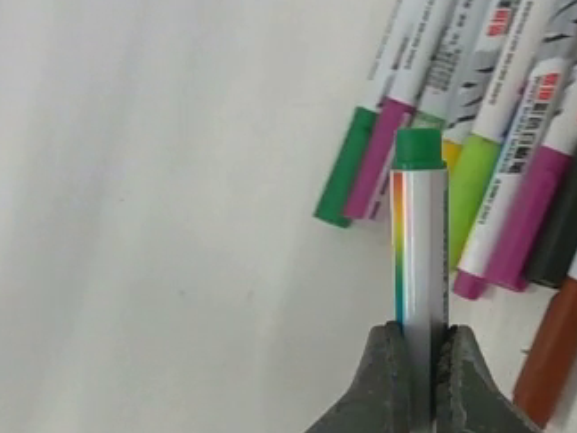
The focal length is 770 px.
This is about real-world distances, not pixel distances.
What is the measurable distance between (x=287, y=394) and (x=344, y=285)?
0.05m

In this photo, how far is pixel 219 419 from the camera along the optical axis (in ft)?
0.99

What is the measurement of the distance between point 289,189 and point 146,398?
0.384 feet

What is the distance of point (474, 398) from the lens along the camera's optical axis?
100 mm

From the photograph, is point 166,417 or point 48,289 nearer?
point 166,417

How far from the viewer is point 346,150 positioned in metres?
0.26

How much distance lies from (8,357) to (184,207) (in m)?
0.16

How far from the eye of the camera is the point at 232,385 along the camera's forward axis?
300 millimetres

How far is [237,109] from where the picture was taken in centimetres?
32.0

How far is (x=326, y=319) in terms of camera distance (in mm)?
268

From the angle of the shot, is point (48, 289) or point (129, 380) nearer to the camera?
point (129, 380)

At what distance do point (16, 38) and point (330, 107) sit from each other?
10.51 inches

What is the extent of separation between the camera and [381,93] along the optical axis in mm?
251

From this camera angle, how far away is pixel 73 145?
415 millimetres

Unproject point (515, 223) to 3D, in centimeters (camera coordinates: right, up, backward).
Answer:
(6.2, -0.2, -20.5)

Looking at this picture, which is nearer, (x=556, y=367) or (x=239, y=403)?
(x=556, y=367)

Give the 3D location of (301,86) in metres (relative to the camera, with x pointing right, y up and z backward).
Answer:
(0.006, 0.048, -0.294)

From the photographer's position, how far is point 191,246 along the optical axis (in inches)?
13.02

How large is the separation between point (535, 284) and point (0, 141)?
1.182 feet

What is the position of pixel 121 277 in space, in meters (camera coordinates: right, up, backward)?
(-0.072, -0.028, -0.367)

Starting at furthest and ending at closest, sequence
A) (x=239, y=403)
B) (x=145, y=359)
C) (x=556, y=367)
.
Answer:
(x=145, y=359), (x=239, y=403), (x=556, y=367)

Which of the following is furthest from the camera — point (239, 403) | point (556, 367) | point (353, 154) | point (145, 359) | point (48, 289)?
point (48, 289)

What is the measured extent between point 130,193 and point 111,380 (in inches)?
3.33
